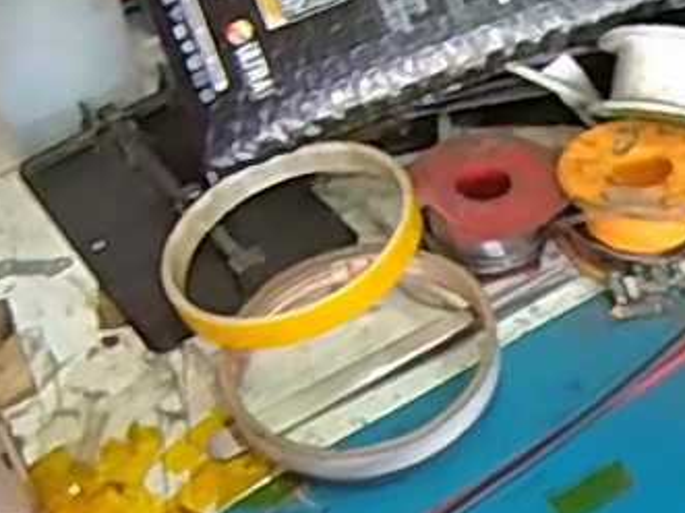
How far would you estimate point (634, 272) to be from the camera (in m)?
0.364

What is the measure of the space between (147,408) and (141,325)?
0.114ft

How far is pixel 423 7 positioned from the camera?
0.381 meters

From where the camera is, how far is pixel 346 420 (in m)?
0.348

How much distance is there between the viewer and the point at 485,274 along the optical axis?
1.247ft

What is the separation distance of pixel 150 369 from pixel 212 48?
109mm

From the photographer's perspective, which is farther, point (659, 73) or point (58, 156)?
point (58, 156)

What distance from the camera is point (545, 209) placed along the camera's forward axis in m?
0.366

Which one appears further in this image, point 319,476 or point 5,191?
point 5,191

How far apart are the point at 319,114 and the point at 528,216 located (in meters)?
0.082

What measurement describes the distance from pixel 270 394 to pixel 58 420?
0.064 metres

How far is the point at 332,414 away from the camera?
34.8 cm

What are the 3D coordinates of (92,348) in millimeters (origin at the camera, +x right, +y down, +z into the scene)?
(-80, 29, 384)

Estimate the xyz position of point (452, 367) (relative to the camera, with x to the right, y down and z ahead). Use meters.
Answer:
(0.034, 0.034, 0.357)

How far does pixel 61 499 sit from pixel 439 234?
0.467 ft

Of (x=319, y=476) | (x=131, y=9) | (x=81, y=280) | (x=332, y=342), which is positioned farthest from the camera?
(x=131, y=9)

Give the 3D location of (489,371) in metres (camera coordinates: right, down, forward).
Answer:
(0.042, 0.033, 0.332)

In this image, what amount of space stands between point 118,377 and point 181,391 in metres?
0.023

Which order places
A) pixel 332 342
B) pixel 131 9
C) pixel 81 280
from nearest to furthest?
pixel 332 342 → pixel 81 280 → pixel 131 9

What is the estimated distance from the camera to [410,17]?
1.253ft

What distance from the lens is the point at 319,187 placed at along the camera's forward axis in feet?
1.411

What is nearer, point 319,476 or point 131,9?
point 319,476

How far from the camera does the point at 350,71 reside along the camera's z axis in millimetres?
388
